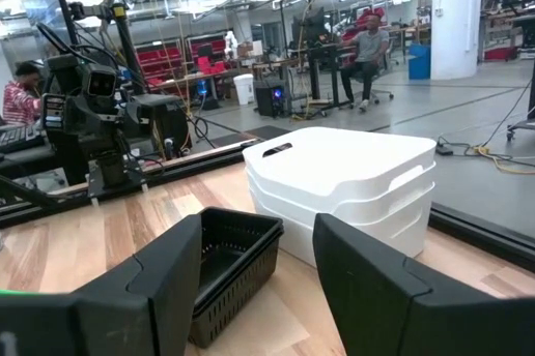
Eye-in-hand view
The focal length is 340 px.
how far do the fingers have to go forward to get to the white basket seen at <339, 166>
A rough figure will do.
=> 35 centimeters.
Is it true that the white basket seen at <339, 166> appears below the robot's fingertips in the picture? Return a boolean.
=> False.
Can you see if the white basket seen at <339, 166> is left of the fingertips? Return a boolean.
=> False
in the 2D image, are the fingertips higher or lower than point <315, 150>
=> Lower.
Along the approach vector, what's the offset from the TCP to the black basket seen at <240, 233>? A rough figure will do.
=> 27 centimeters.
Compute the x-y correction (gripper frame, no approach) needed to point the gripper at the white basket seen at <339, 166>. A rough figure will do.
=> Right by 15 centimeters and down by 10 centimeters.
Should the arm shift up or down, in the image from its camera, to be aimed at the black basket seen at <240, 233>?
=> Down.
